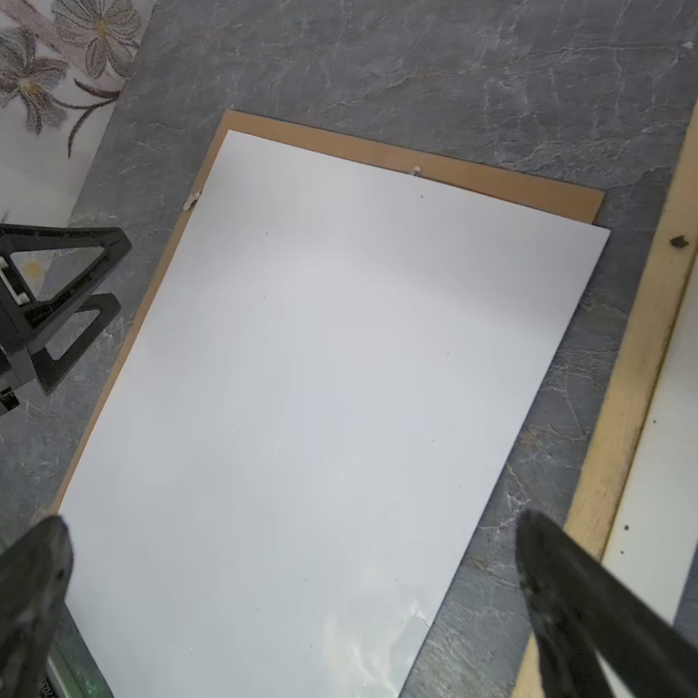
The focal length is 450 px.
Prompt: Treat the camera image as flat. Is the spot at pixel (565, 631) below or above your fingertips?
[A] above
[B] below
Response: B

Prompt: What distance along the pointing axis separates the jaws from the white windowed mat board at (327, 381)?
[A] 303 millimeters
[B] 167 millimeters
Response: B

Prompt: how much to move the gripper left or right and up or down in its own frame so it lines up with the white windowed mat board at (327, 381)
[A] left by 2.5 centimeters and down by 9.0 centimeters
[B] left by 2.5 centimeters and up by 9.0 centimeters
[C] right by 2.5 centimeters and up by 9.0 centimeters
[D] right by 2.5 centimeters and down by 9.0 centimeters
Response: D

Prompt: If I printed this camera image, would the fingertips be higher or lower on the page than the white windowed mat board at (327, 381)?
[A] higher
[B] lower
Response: B

